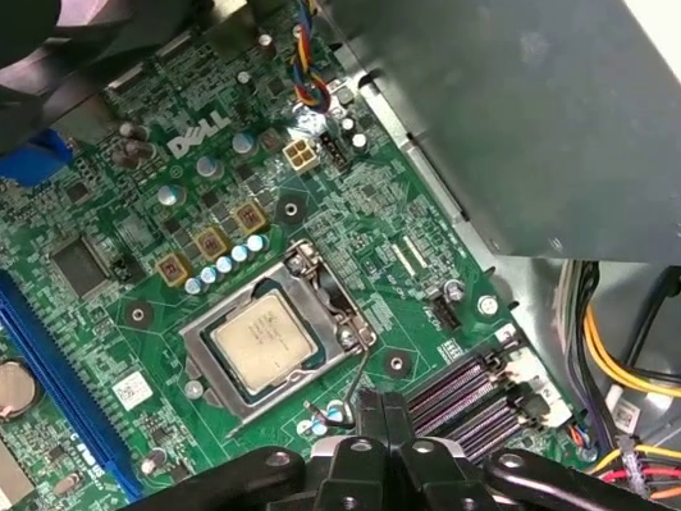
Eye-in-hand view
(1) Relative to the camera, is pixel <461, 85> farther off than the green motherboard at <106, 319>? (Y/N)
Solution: N
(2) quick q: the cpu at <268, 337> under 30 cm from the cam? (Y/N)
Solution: Y
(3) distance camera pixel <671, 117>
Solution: It's 7 cm away.
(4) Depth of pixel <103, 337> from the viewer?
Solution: 21 cm or so.
